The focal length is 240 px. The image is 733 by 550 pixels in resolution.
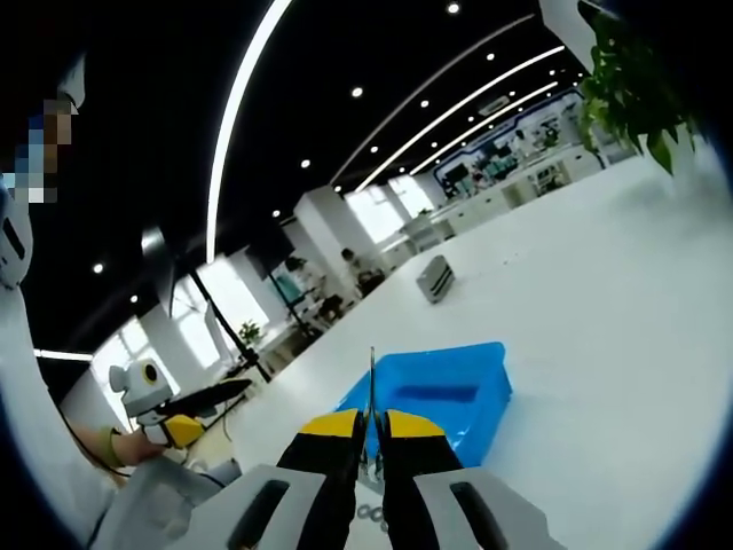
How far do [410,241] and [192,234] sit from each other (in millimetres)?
3223

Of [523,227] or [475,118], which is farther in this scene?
[475,118]

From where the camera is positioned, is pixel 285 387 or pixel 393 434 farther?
pixel 285 387

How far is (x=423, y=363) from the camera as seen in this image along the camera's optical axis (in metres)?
0.25

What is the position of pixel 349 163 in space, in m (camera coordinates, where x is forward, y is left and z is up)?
(3.989, 0.362, 2.425)

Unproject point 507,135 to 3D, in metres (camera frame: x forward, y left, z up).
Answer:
(3.564, -2.837, 3.263)

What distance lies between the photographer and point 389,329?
54.0 cm

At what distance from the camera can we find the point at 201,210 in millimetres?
2557

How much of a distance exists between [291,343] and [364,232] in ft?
8.36

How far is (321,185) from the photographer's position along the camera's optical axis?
4190 mm

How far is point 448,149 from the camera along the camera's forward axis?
444.3 centimetres

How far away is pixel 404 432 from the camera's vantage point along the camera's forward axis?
8.0 cm

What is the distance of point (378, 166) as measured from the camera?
4.54 meters

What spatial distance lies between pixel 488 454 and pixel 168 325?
4619mm

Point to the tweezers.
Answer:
(371, 389)

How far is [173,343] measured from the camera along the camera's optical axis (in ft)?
10.07

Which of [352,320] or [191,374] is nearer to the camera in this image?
[352,320]

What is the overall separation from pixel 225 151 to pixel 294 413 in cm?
222.9
